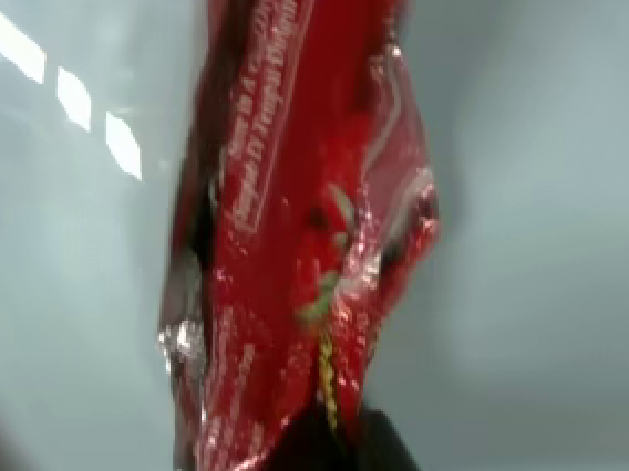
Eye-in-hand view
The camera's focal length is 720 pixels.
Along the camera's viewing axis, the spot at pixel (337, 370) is 0.09 meters out.
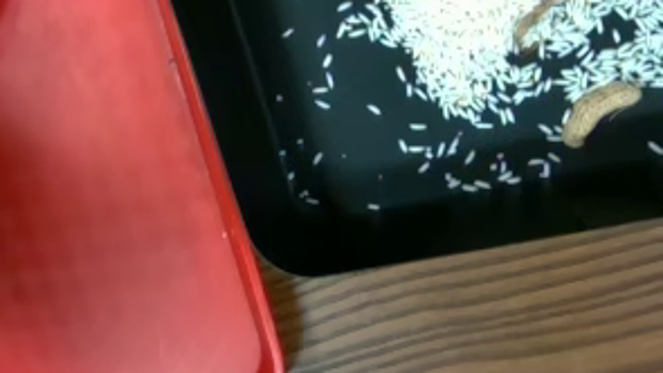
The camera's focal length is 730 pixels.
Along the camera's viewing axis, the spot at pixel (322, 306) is 0.35 meters out.
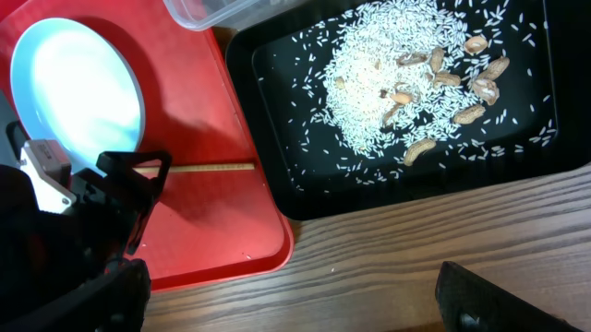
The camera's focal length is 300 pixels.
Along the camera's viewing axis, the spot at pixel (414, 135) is 0.28 meters out.
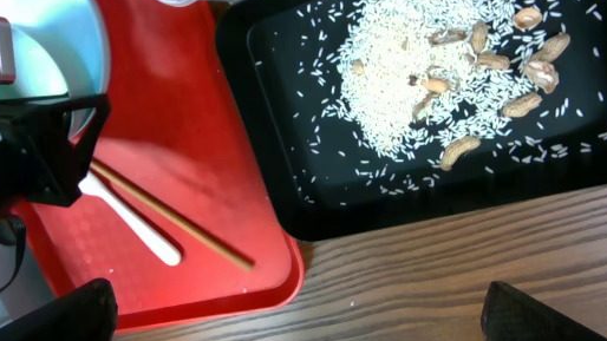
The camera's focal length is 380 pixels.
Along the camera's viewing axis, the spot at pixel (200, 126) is 0.34 meters out.
